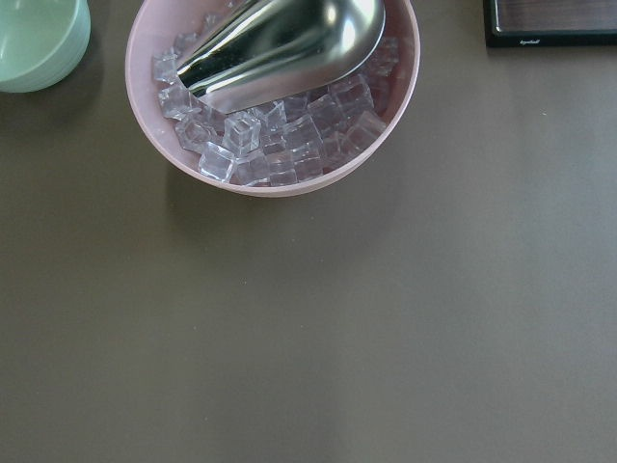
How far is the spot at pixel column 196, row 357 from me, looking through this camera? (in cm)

35.4 centimetres

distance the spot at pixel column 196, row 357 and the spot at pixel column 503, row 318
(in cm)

24.2 centimetres

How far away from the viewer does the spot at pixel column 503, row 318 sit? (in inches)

13.5 inches

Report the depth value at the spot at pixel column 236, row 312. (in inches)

14.1 inches

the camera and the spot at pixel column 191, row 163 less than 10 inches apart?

no

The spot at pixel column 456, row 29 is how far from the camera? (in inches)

15.6 inches

